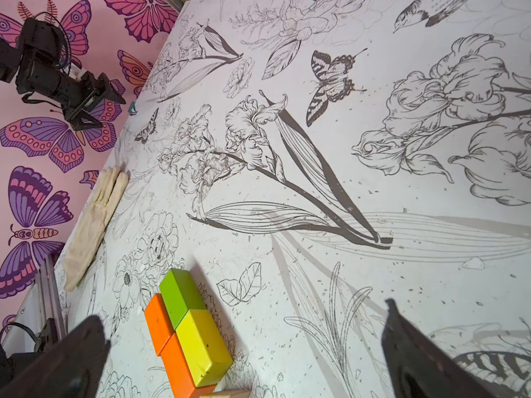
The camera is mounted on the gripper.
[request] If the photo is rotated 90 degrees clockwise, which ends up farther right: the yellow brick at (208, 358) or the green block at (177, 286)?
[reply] The green block
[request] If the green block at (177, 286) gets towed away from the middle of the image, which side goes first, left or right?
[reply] Left
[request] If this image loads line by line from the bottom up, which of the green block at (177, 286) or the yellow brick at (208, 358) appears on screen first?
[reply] The yellow brick
